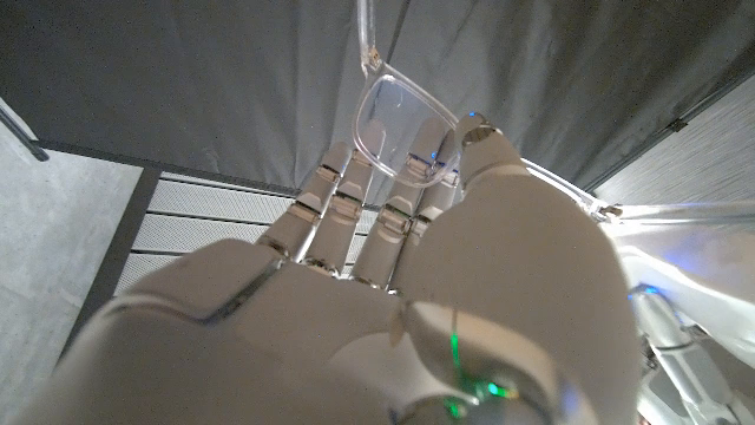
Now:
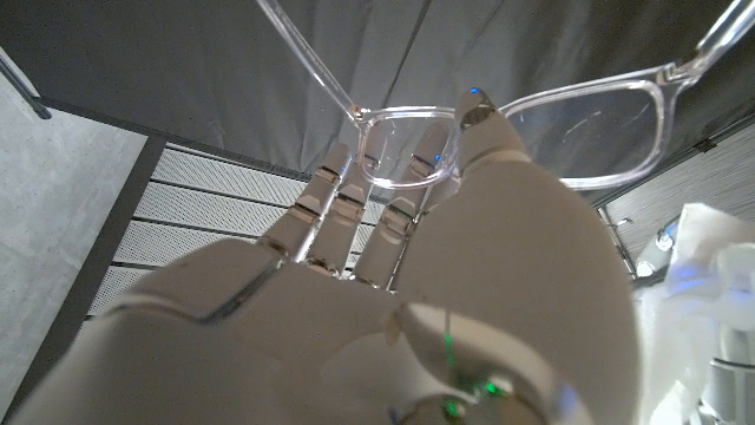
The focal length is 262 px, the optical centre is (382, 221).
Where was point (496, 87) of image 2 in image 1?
[475, 89]
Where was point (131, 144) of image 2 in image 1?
[126, 178]
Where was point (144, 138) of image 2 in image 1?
[139, 171]
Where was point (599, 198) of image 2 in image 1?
[587, 185]
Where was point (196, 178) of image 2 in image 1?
[191, 206]
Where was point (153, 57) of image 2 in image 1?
[147, 91]
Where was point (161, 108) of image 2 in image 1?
[155, 139]
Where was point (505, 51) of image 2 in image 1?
[478, 55]
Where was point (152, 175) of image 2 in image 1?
[148, 207]
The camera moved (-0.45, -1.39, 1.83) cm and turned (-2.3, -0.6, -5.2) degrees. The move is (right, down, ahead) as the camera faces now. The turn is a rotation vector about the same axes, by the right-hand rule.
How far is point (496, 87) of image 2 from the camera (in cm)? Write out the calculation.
In image 1: (475, 89)
Lens distortion: small, but non-square pixels can throw off triangulation
Depth by eye: about 55.4 cm
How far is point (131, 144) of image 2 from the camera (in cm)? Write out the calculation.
In image 1: (126, 178)
Lens distortion: small
With the camera's turn undone = (126, 178) rotated by (2.3, 0.6, 5.2) degrees = (134, 145)
Parallax in x = 134 - 131 = 3 px, too small to triangulate
Depth by eye: about 120.7 cm
